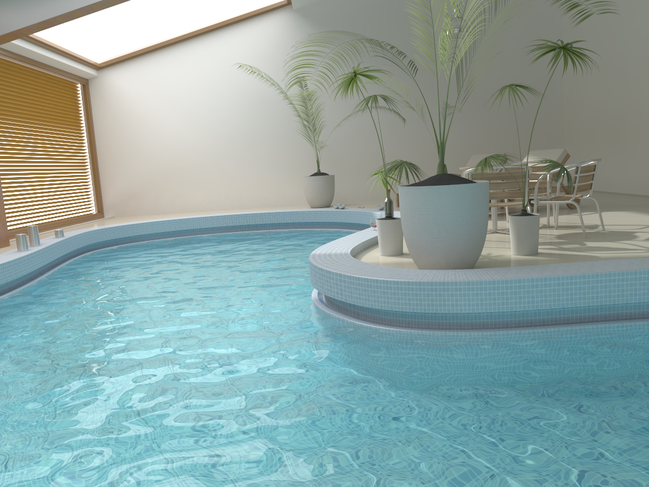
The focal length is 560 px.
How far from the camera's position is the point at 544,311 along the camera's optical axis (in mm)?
3555

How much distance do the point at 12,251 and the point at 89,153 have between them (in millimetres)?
6387

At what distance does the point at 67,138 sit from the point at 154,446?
10.7 meters

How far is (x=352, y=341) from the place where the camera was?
3.48 m

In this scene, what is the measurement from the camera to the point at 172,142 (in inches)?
485

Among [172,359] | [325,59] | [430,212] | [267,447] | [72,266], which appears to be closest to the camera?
[267,447]

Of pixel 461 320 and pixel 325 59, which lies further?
pixel 325 59

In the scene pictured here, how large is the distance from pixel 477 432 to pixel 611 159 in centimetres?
955

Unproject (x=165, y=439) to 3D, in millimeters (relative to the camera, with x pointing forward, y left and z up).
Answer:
(2347, 663, -817)

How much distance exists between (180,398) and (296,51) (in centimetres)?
1047

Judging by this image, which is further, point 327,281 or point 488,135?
point 488,135

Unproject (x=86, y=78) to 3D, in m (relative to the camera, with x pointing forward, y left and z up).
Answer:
(12.02, 5.09, 3.53)

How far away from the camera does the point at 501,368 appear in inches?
114

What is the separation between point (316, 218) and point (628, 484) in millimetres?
8163

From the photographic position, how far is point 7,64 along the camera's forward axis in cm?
946

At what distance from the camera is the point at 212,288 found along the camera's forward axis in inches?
211

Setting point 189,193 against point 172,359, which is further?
point 189,193

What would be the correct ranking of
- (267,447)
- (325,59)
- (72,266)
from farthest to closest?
(325,59) > (72,266) > (267,447)

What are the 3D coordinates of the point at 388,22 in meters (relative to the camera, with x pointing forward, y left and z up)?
(11.94, -1.35, 4.69)

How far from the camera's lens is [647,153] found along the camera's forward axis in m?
9.10

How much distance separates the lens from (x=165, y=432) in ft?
7.91

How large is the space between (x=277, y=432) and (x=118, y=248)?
7.26 m

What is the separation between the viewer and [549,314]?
11.7ft
